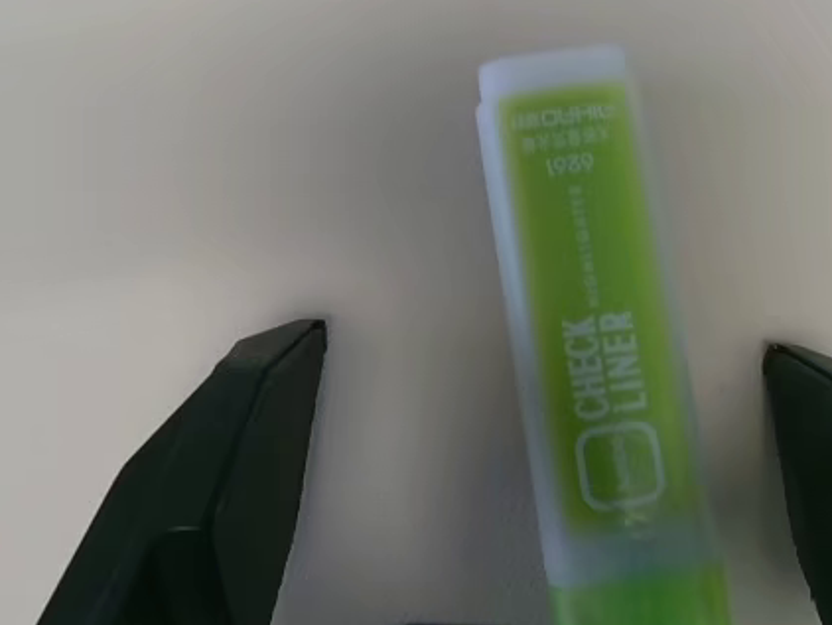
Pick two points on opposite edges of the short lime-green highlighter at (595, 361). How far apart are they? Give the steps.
Actual size ≈ 2.2 cm
Opposite edges: (515, 374), (681, 349)
Size in the image = √((681 − 515)² + (374 − 349)²) = 168 px
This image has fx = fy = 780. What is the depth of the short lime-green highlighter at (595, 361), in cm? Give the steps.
Depth = focal length × actual size ÷ size in the image = 780 × 2.2 ÷ 168 = 10.2 cm
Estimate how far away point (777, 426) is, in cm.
11.4
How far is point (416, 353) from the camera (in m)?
0.116
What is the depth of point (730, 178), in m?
0.117
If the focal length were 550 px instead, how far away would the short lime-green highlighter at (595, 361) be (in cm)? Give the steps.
Depth = focal length × actual size ÷ size in the image = 550 × 2.2 ÷ 168 = 7.2 cm
